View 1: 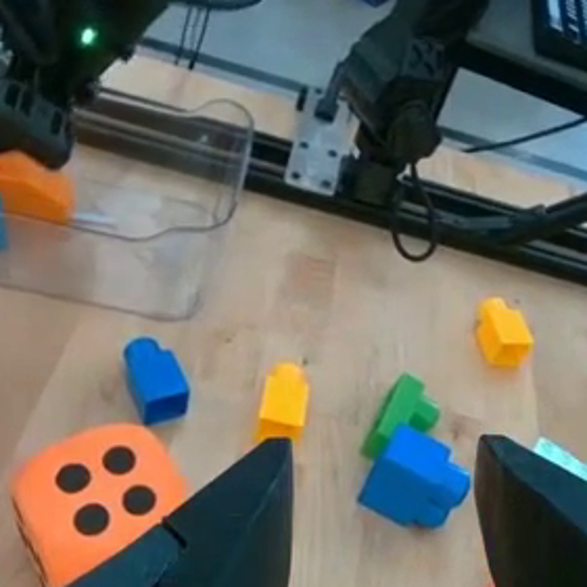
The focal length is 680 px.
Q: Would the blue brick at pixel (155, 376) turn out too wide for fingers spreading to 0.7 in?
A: yes
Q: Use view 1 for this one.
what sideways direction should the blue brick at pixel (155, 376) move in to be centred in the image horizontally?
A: right
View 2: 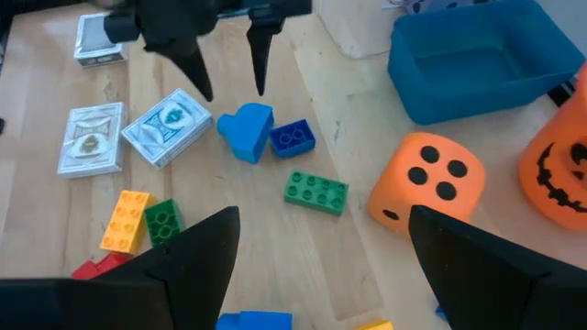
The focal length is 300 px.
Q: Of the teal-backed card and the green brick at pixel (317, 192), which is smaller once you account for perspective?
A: the green brick
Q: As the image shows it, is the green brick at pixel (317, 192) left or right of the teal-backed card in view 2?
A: right
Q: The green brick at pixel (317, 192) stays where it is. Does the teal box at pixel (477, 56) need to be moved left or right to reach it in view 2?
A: left
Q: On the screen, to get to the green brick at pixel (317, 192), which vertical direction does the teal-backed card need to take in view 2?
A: down
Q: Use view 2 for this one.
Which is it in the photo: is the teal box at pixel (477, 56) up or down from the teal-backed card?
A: up
